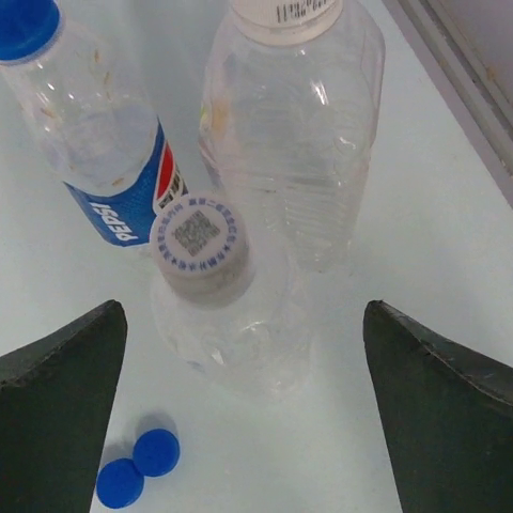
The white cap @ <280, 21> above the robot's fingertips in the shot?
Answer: Yes.
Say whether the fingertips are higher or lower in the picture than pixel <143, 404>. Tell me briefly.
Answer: In the picture, the fingertips appear higher than pixel <143, 404>.
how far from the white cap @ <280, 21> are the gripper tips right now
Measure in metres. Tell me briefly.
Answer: Straight-line range from the fingertips to the white cap @ <280, 21>: 0.09m.
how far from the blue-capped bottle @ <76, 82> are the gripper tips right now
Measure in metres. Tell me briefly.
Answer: Straight-line range from the fingertips to the blue-capped bottle @ <76, 82>: 0.11m.
